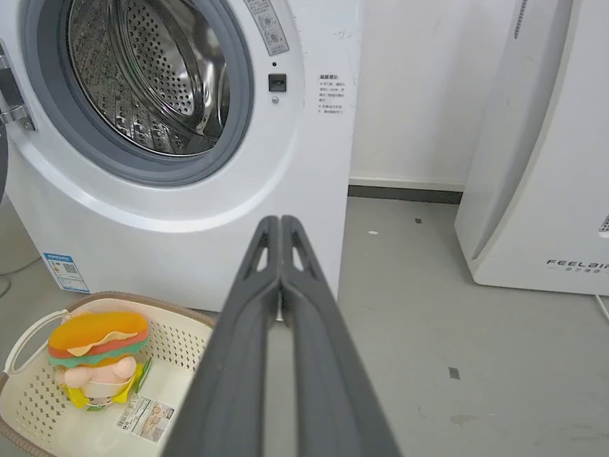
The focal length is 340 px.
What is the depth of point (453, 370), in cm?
60.3
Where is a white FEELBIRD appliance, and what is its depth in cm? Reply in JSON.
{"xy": [591, 210], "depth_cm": 57.9}
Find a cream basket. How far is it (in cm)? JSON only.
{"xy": [64, 432], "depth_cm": 53.7}
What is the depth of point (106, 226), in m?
0.613
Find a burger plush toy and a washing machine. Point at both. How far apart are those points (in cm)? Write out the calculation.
Burger plush toy: at (95, 341), depth ≈ 51.1 cm
Washing machine: at (126, 87), depth ≈ 80.5 cm
Offset across the image ≈ 48.7 cm
Depth offset = 80.5 - 51.1 = 29.4 cm
Total distance = √(offset across the image² + depth offset²) = √(48.7² + 29.4²) = 56.9 cm
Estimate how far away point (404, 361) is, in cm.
62.3
